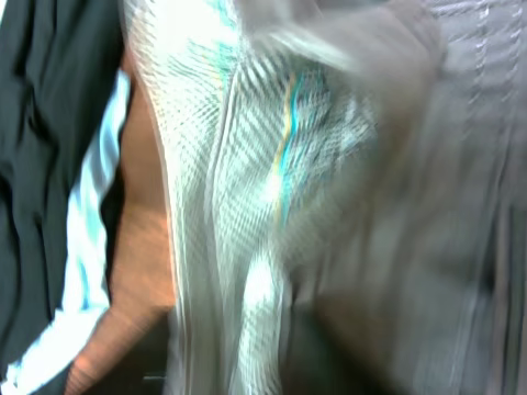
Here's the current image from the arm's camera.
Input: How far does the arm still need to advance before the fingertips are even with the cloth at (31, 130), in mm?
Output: 257 mm
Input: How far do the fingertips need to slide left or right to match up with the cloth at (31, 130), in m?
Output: 0.194 m to the left
